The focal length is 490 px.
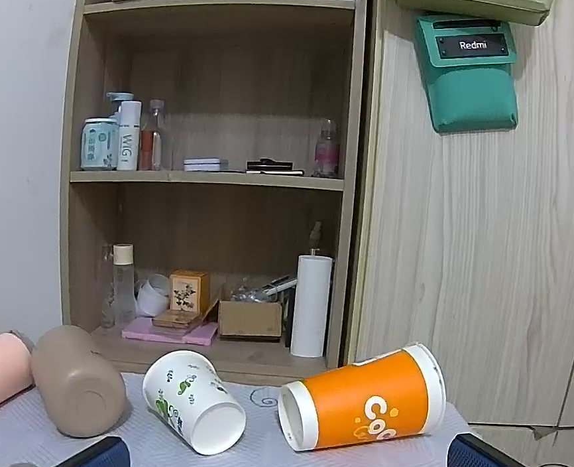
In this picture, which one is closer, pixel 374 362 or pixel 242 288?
pixel 374 362

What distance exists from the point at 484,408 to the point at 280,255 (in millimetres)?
528

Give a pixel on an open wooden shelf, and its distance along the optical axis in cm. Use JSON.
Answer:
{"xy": [221, 176], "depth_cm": 77.7}

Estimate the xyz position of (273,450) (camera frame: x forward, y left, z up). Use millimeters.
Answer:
(390, 12, -183)

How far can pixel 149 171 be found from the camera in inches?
30.86

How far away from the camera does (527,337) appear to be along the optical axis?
0.708 metres

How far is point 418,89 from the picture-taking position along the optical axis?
0.684 m

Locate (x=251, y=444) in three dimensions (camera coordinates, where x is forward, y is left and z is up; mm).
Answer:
(394, 31, -179)

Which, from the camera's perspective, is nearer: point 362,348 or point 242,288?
point 362,348

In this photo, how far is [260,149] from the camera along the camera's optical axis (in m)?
1.040

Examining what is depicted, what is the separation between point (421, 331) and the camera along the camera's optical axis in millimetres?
717

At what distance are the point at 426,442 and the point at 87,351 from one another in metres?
0.320

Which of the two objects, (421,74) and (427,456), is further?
(421,74)

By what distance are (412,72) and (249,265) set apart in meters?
0.553

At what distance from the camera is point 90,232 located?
0.881 metres

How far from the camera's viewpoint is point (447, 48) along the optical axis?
24.93 inches

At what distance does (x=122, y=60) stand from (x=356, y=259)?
2.102 feet

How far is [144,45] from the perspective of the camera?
0.991 metres
